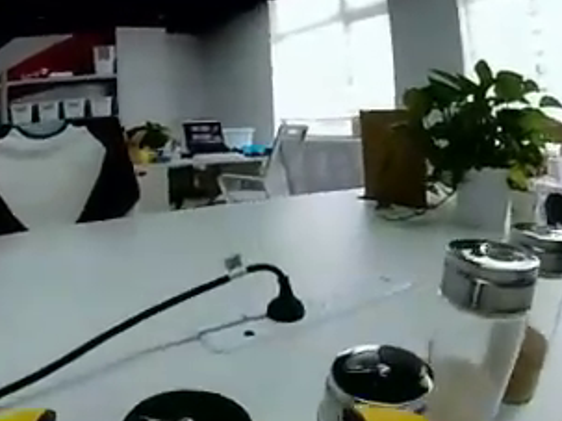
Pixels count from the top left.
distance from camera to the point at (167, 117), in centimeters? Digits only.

483

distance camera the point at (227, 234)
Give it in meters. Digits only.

0.70

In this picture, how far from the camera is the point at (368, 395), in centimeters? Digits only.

12

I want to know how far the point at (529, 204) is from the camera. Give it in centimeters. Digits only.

74

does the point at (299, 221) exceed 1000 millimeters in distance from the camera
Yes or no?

no

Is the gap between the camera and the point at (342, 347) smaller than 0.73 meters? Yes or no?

yes

